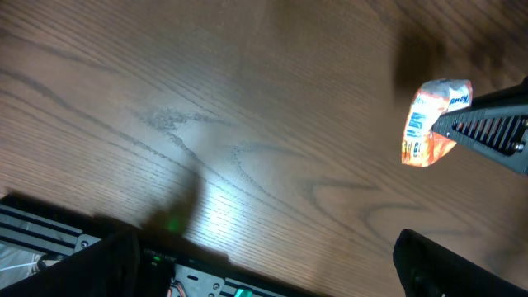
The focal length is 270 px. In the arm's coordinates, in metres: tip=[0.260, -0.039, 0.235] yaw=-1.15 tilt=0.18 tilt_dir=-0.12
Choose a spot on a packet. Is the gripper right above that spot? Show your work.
Packet: pixel (444, 95)
Where the gripper would land: (246, 116)
Gap right in the image ≈ 0.164 m
Gap up in the image ≈ 0.037 m
Image right, in the arm's axes = (cos(yaw), sin(yaw)) = (cos(-1.15), sin(-1.15)) = (0.408, -0.913)
Image up, in the arm's axes = (-sin(yaw), cos(yaw)) = (0.913, 0.408)
Move = gap right × image right + gap up × image up = 0.164 × (0.408, -0.913) + 0.037 × (0.913, 0.408) = (0.101, -0.135) m
Target = tip + move = (0.260, -0.039) + (0.101, -0.135) = (0.361, -0.174) m
Distance to move = √(0.101² + (-0.135)²) = 0.169 m
Lined up (within 0.02 m)? 0.169 ≥ 0.02, so no
